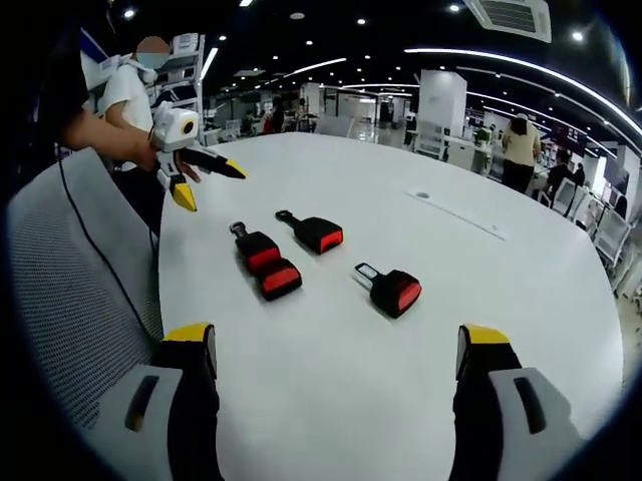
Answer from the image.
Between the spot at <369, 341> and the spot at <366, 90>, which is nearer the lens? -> The spot at <369, 341>
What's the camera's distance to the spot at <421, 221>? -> Approximately 0.450 m
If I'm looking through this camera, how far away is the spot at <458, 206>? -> Approximately 0.541 m
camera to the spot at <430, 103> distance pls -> Approximately 3.382 m
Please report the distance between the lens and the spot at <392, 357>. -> Approximately 0.193 m
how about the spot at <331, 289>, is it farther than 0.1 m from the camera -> Yes
